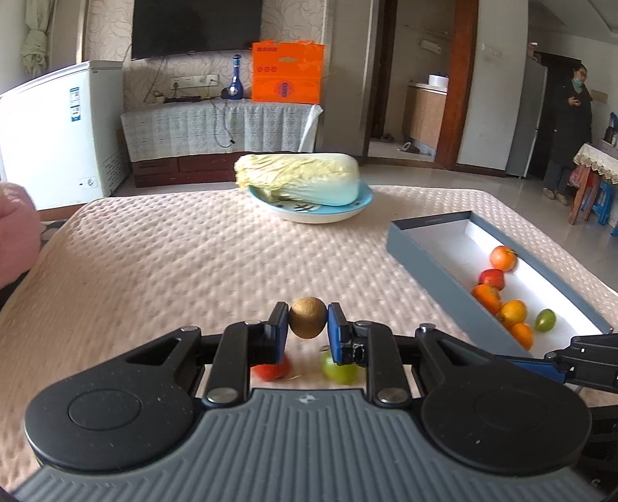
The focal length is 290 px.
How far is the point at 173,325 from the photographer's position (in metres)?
0.244

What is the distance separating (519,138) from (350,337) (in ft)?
11.976

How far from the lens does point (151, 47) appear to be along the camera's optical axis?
1424 millimetres

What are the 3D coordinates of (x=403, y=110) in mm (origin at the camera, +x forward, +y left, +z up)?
(3320, -1242, 1713)

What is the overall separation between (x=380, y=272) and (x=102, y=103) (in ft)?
5.870

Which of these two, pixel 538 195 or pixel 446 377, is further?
pixel 538 195

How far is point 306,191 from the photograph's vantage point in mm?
439

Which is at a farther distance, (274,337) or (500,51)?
(500,51)

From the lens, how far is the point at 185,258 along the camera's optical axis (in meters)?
0.332

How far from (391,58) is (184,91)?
2552 millimetres

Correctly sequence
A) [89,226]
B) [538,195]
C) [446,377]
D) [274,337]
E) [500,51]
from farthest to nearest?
[538,195] > [500,51] > [89,226] > [274,337] > [446,377]

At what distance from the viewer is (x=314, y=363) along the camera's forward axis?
227 millimetres

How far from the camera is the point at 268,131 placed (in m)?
1.640

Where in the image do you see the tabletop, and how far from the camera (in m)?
[174,262], 0.322 m

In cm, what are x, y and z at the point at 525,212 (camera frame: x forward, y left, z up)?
(194.3, -186.0, 25.0)

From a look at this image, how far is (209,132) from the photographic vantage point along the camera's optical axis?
1.560 meters

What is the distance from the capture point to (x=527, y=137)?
2533 millimetres

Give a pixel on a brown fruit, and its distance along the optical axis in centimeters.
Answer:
[308,317], 13.9 centimeters

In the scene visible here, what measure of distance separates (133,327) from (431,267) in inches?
12.43
